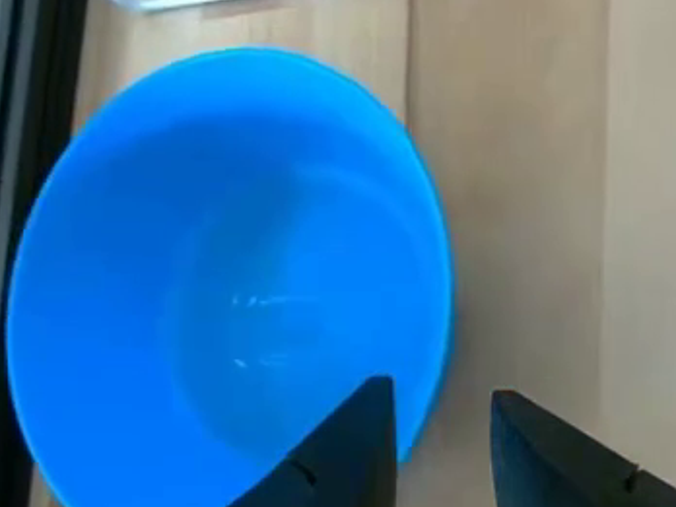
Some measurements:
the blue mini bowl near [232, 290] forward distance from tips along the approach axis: 8.5 centimeters
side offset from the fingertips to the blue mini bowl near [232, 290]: 5.7 centimeters to the left
